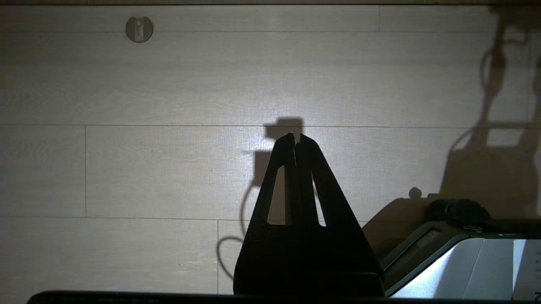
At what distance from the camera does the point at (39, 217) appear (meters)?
About 0.595 m.

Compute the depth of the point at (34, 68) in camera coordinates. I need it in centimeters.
It's 58.6 cm away.

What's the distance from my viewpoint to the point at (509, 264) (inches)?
The camera is 12.8 in from the point at (509, 264).

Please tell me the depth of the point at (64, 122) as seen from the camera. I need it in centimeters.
Maybe 58.8 cm.

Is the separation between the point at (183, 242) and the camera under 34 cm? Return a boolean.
false

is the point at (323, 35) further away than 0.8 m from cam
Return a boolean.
false

